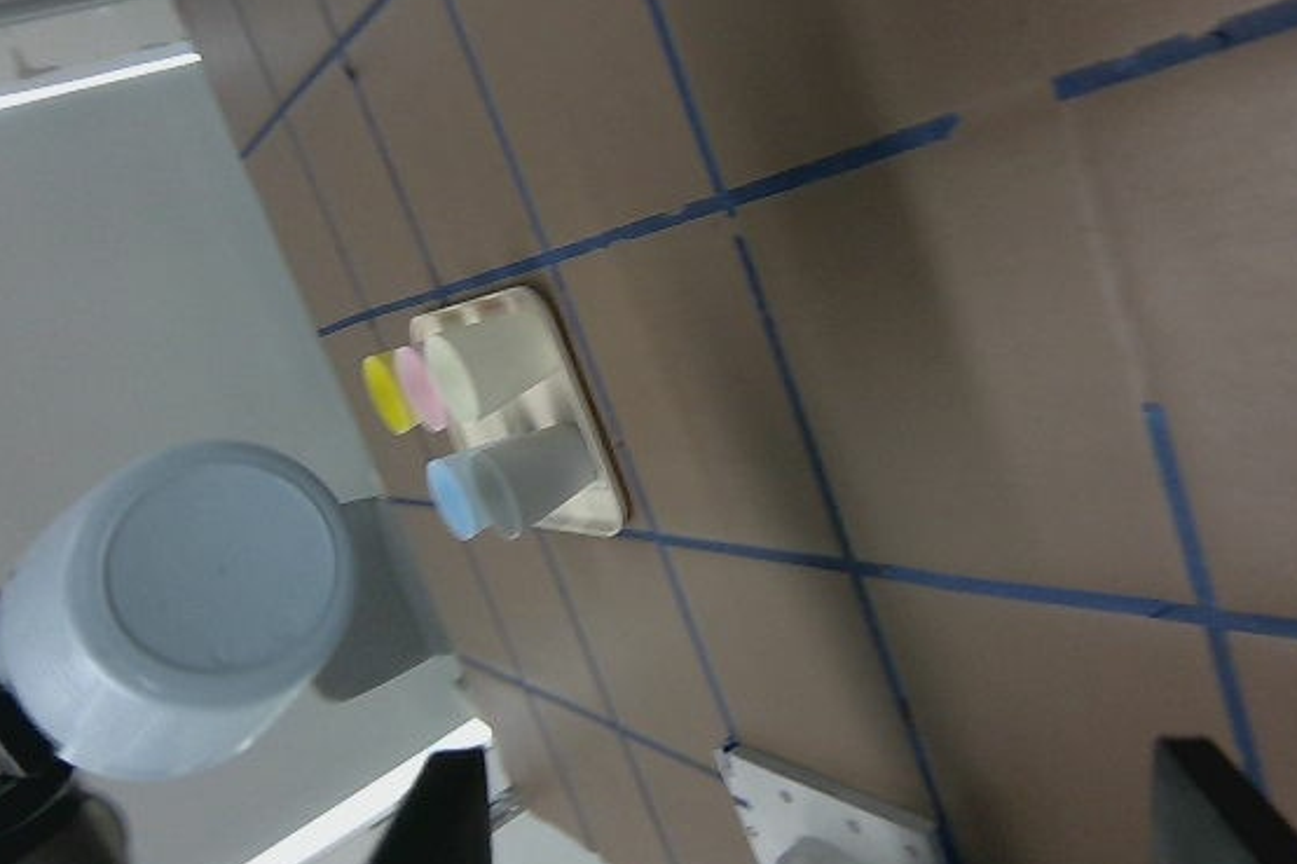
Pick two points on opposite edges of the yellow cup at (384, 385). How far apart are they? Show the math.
Actual span ≈ 7.6 cm
Edge pixels: (373, 356), (402, 433)
Span in the image = √((402 - 373)² + (433 - 356)²) = 82 px
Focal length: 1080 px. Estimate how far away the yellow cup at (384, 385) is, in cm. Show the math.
Distance from the camera = focal length × actual span / span in the image = 1080 × 7.6 / 82 = 100.1 cm
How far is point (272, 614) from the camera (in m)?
0.335
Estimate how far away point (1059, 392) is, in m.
0.491
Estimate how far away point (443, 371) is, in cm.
85.1
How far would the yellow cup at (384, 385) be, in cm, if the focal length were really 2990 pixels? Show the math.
Distance from the camera = focal length × actual span / span in the image = 2990 × 7.6 / 82 = 277.1 cm
